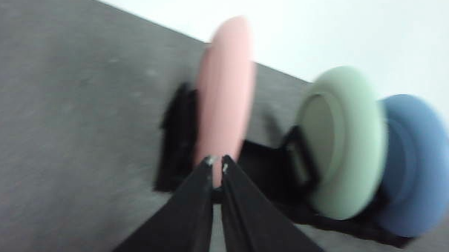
[request] fingertips to the blue plate @ <415, 184>, full move in tool frame pls
(Unit: inches) Answer in a sentence.
[reply] In the end effector's own frame, reaching the blue plate @ <415, 184> takes a move of 9.6 inches to the right, 7.5 inches down and 9.7 inches forward.
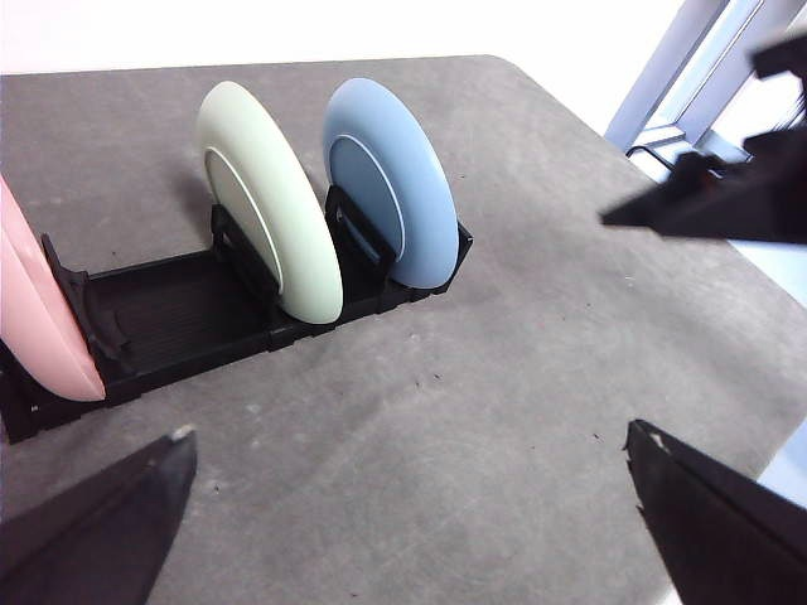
[request] fingertips to the blue plate @ <382, 160>, full move in tool frame pls
(Unit: inches) Answer in a sentence.
[reply] In the end effector's own frame, reaching the blue plate @ <382, 160> takes a move of 1.0 inches to the left, 0.7 inches up and 13.8 inches forward.
